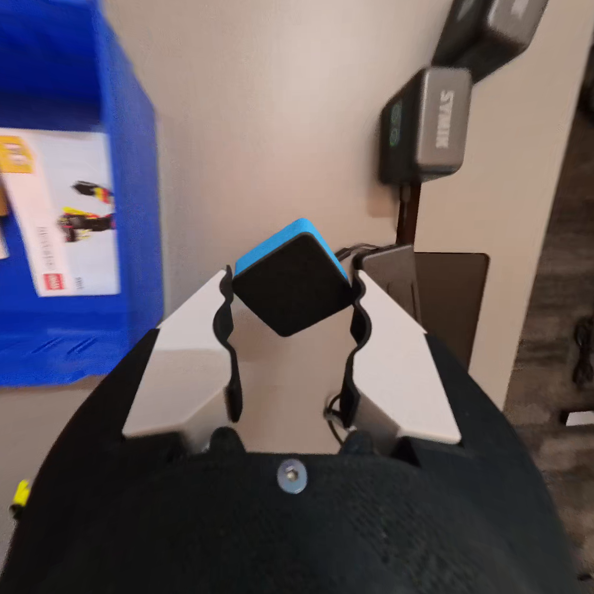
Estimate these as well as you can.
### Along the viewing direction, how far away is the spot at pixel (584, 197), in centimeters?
The depth is 106.4 cm.

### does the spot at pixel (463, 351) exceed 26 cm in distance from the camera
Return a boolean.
true

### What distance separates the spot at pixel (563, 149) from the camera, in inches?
About 11.1 in.

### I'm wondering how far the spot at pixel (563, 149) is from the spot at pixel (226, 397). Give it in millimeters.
Estimated: 412 mm.

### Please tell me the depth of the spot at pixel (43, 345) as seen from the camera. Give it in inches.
That's 7.7 in.

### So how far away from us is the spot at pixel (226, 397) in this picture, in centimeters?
Close to 7.0 cm.

